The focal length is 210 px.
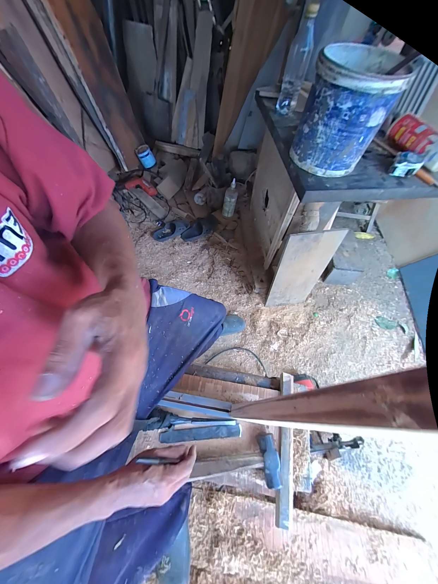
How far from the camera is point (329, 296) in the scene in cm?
136.4

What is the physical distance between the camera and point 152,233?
1.483 m

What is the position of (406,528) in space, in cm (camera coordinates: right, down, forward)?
(78.7, 99.3, 87.2)

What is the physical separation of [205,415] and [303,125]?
2.493ft

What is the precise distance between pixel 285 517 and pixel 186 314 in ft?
1.742

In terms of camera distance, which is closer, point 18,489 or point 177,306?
point 18,489

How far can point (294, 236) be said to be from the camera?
0.848 m

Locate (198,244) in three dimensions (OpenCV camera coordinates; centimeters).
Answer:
(-15.2, -34.5, 150.4)

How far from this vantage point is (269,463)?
502mm

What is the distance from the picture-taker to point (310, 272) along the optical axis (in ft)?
3.498

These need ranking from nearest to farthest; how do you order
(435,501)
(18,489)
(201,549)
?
(18,489), (201,549), (435,501)

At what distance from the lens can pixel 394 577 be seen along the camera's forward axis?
75.1 cm

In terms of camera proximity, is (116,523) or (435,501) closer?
(116,523)

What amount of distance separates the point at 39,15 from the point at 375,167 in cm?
218.5

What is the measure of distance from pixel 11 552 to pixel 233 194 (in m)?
1.536

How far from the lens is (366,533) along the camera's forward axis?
806 millimetres

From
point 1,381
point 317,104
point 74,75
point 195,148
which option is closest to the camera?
point 1,381

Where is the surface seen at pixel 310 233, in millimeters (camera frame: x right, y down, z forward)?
(369, -238, 842)

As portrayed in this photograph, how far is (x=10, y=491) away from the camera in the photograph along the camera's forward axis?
28.1cm

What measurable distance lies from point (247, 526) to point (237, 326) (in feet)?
2.525

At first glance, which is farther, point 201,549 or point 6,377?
point 201,549

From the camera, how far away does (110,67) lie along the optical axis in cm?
165.2

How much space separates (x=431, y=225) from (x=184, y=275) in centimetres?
170.8
